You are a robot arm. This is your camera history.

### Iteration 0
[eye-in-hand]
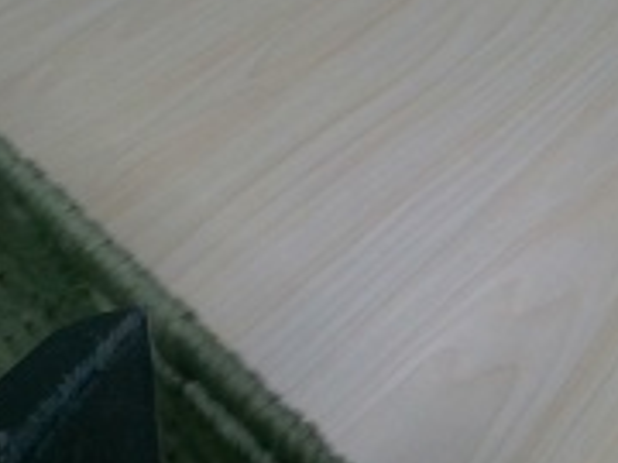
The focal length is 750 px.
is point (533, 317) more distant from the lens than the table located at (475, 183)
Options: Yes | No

No

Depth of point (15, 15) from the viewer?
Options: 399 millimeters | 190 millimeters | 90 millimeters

399 millimeters


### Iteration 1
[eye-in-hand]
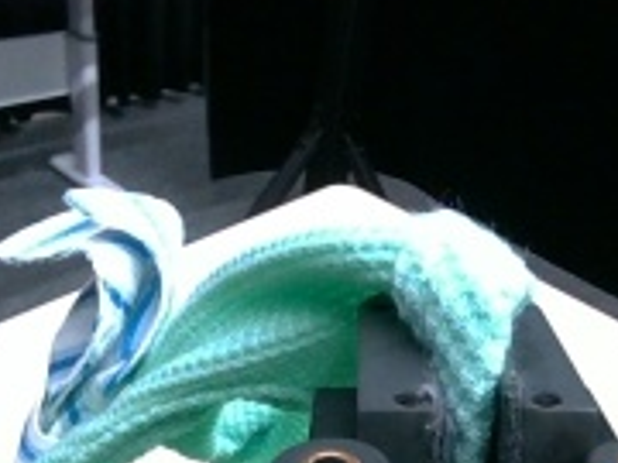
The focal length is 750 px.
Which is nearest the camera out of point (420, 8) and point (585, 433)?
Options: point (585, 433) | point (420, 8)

point (585, 433)

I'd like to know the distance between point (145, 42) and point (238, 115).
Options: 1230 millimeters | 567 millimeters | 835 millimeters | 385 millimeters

835 millimeters


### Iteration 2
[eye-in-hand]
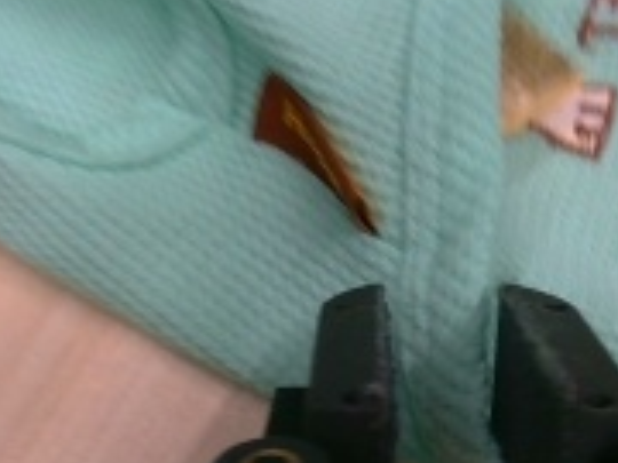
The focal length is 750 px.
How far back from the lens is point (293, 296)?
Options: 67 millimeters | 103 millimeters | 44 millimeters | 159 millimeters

103 millimeters


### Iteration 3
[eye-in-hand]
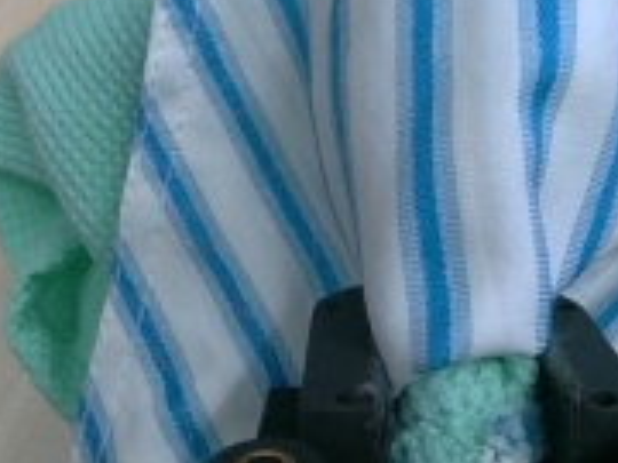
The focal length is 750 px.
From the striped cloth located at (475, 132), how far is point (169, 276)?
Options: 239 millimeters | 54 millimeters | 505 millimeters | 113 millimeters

54 millimeters

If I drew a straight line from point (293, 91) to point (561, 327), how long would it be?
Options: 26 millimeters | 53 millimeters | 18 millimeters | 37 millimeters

53 millimeters

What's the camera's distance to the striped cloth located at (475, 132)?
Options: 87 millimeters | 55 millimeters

87 millimeters

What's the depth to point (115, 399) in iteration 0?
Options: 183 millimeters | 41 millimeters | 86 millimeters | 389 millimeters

86 millimeters


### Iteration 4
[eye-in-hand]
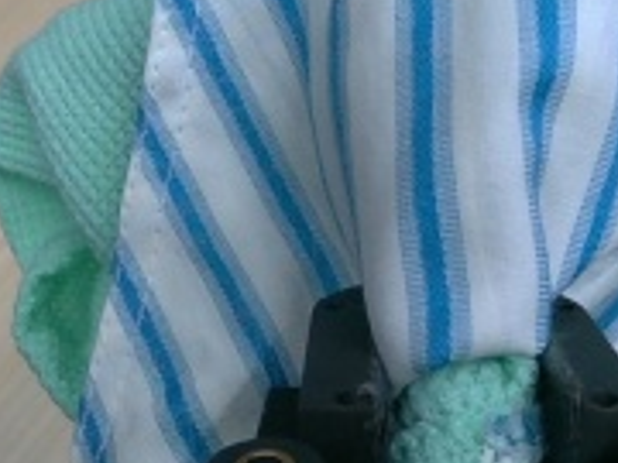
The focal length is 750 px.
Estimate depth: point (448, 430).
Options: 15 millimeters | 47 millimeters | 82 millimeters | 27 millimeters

82 millimeters

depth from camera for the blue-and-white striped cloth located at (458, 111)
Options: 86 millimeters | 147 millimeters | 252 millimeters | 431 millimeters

86 millimeters


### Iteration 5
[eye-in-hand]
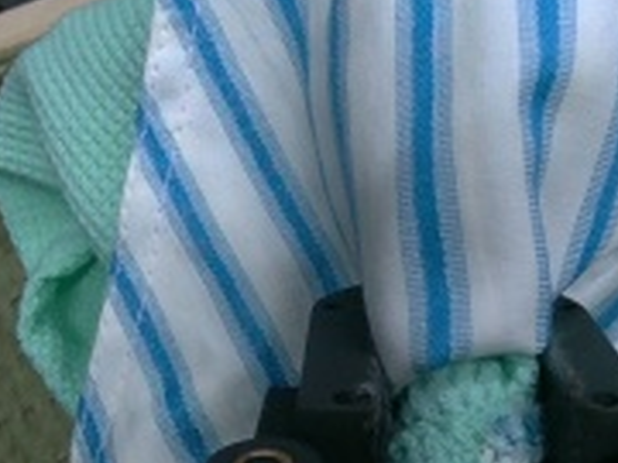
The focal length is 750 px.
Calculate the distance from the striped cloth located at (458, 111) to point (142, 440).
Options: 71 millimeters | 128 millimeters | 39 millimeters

71 millimeters

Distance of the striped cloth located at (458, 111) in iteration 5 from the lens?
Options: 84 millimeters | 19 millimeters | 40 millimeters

84 millimeters

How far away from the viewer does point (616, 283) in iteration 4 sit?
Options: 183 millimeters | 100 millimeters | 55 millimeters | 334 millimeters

100 millimeters

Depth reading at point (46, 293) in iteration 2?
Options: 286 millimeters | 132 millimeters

132 millimeters

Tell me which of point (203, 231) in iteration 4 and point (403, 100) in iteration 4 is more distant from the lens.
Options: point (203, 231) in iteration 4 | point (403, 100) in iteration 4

point (203, 231) in iteration 4

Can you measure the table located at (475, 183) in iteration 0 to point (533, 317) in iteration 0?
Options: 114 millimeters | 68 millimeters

68 millimeters

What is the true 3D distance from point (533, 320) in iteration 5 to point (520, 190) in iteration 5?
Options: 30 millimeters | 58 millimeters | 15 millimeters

15 millimeters

